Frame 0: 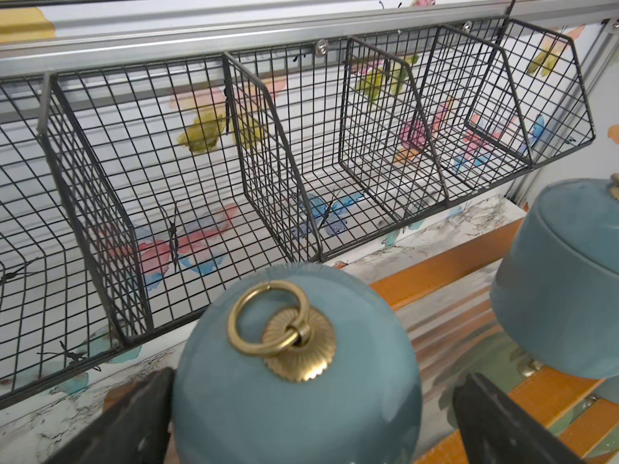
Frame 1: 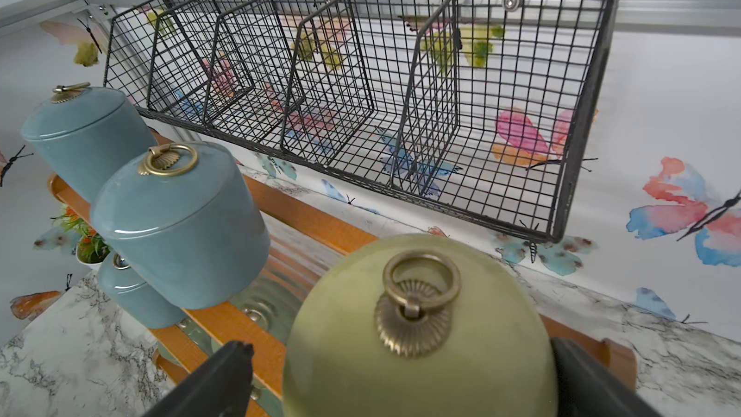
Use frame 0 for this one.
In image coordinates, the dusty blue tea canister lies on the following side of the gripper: right.
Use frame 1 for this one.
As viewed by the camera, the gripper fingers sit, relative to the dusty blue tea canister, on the right.
